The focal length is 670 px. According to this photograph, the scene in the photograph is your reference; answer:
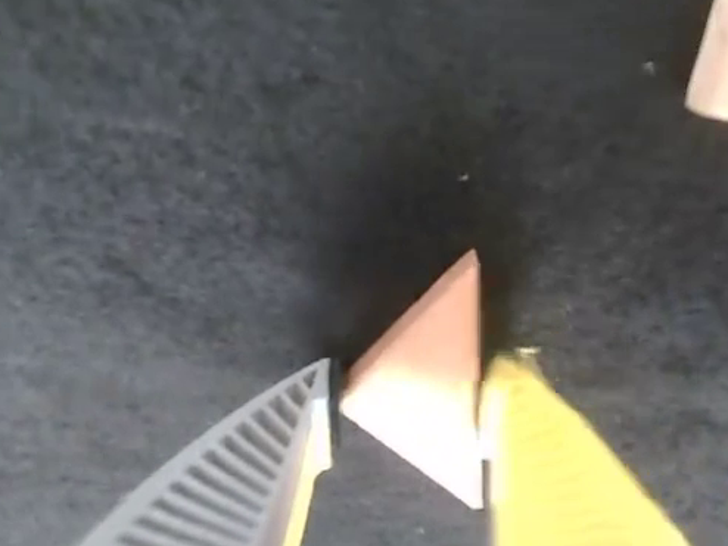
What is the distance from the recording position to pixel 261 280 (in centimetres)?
10.9

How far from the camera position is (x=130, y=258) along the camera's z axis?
0.356ft

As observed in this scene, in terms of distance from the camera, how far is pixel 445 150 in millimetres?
99

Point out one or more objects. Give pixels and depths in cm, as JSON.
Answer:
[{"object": "triangle", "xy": [428, 377], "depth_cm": 11.4}]

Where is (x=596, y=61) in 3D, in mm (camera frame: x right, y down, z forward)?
(32, -29, 93)

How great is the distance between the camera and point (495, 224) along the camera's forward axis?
10.3 centimetres

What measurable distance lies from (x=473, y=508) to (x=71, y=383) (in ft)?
0.255

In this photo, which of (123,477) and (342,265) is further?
(123,477)

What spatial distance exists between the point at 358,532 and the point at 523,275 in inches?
2.44

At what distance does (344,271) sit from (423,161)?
0.87 inches

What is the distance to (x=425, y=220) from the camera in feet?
0.340

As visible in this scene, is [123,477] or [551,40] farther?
[123,477]

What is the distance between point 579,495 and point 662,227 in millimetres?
42

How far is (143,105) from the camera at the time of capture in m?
0.098

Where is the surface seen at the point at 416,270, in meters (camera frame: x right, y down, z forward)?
(0.008, 0.000, 0.108)

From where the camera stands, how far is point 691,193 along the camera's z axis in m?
0.100

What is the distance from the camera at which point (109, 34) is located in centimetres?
9.4

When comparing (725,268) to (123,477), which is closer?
(725,268)
